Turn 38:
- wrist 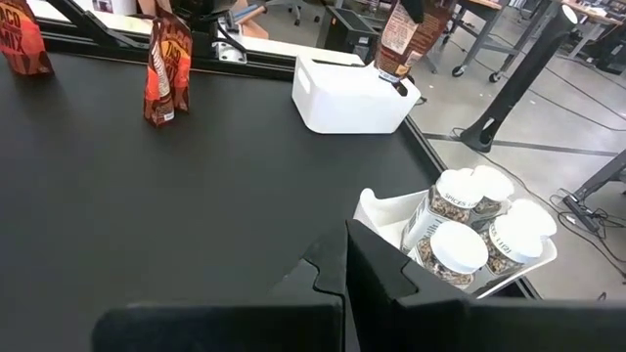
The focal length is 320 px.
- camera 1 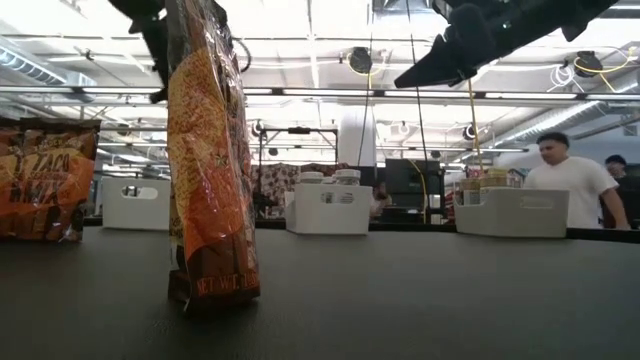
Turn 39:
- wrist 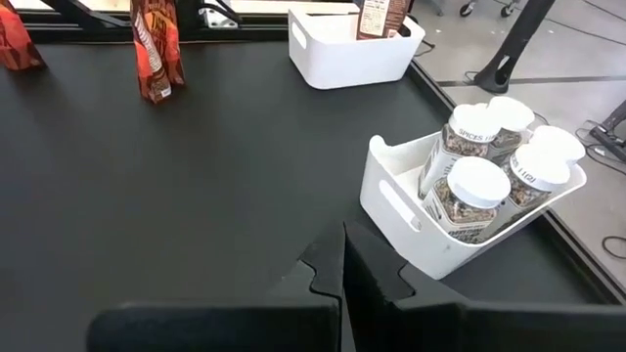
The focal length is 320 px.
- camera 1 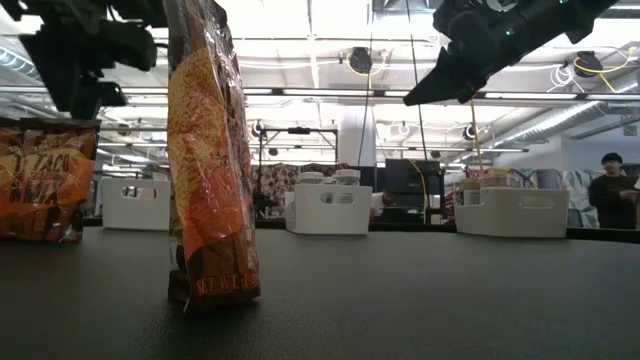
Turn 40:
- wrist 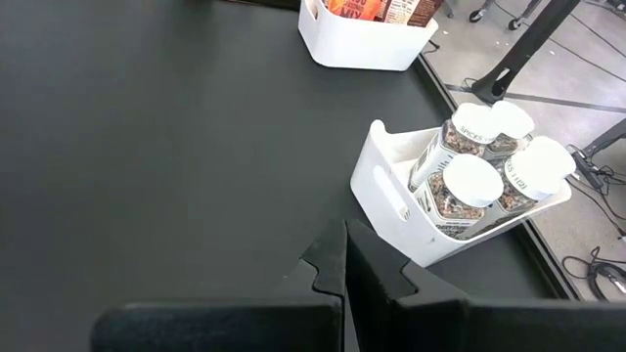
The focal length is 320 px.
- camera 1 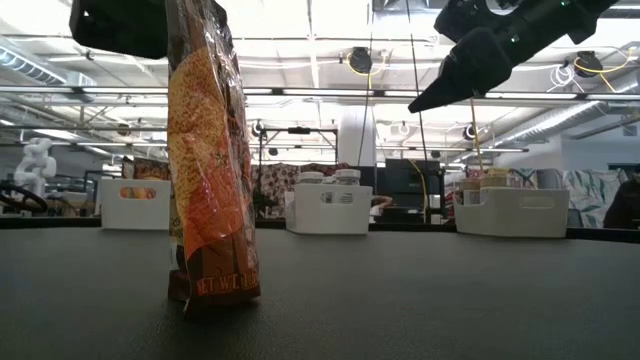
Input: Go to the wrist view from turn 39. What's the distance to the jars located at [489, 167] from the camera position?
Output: 254 mm
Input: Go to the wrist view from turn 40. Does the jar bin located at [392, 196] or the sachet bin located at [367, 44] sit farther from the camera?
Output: the sachet bin
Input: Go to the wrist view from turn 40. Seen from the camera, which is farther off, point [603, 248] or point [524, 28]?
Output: point [524, 28]
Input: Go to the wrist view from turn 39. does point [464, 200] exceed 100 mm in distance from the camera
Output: yep
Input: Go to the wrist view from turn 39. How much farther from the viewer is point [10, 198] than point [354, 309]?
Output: 219 mm
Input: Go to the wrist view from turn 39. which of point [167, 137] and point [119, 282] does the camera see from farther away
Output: point [167, 137]
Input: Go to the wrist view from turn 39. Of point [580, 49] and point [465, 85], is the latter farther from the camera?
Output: nope
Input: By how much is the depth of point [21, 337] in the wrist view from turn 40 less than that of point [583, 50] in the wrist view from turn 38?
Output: 4222 mm
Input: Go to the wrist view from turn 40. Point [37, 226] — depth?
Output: 244 mm
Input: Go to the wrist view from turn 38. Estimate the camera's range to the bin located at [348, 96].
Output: 482 mm
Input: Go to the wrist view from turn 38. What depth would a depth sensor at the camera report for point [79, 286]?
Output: 267 mm
